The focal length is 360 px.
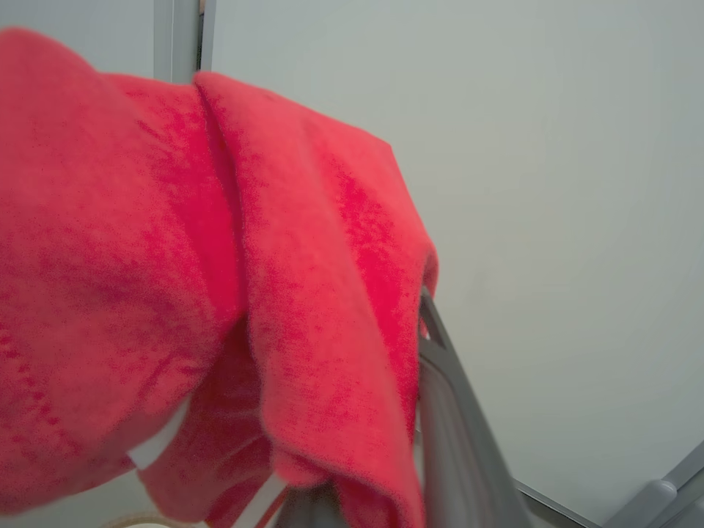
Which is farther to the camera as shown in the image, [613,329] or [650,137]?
[613,329]

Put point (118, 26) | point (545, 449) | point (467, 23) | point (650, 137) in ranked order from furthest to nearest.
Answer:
point (545, 449) > point (118, 26) > point (467, 23) > point (650, 137)

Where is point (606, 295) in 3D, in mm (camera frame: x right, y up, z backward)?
(354, -44, -465)

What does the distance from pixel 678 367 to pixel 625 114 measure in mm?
352

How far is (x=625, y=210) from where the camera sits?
0.421m

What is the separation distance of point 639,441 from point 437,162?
20.72 inches

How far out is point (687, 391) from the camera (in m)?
0.448

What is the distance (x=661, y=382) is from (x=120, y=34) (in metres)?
0.889

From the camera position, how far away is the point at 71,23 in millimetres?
449

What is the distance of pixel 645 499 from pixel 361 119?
2.442 feet

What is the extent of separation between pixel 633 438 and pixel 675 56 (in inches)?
20.80

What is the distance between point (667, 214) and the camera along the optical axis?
40.0 centimetres

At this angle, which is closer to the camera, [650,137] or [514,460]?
[650,137]

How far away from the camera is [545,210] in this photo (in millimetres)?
469

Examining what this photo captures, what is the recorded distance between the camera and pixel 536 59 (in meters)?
0.413

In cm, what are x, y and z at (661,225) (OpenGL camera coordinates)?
(38.9, 4.8, -40.8)

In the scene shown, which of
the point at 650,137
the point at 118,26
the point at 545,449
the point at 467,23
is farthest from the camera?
the point at 545,449

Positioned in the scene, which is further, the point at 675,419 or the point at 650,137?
the point at 675,419

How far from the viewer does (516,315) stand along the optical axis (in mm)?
536

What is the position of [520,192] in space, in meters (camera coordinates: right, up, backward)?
(0.234, 0.099, -0.478)

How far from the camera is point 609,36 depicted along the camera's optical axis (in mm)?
368

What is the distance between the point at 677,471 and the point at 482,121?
603 mm

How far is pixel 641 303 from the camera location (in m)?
0.446
